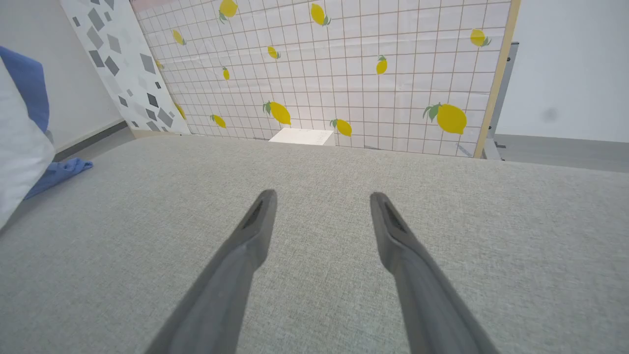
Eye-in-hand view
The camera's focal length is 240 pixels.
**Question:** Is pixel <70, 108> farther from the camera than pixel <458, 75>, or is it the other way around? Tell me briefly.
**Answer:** It's pixel <70, 108>.

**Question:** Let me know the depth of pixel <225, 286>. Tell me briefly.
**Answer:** Close to 0.066 metres.

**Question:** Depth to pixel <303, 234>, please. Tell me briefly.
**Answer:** It's about 0.207 metres away.

